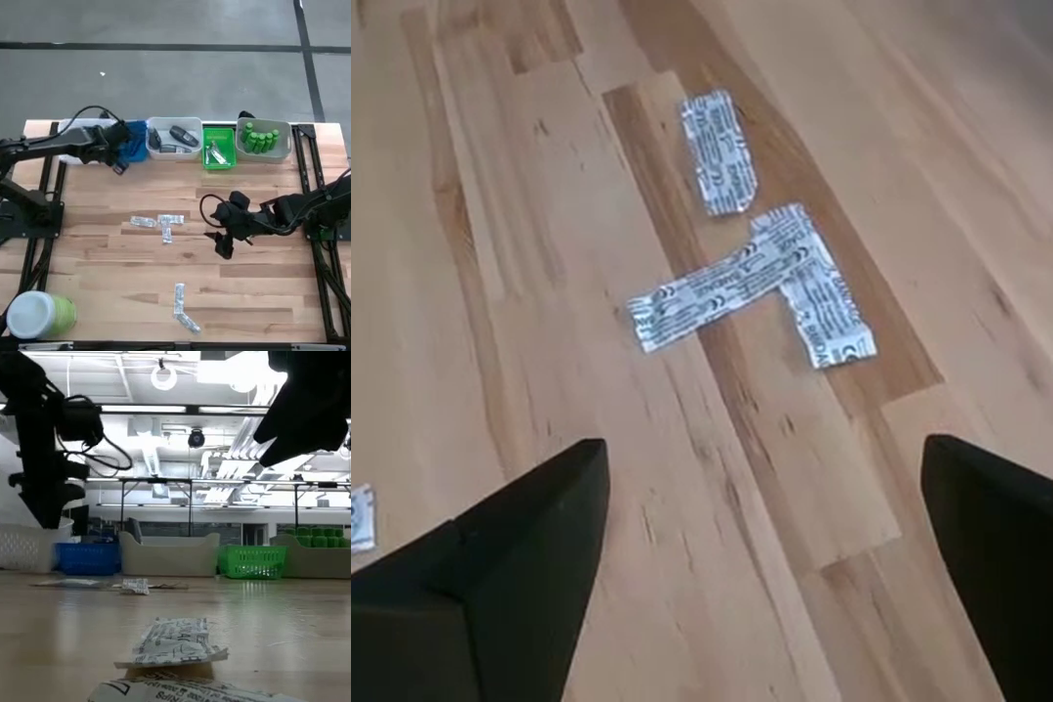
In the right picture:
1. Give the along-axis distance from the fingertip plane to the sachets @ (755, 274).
around 7.5 in
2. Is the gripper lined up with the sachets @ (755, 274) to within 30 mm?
yes
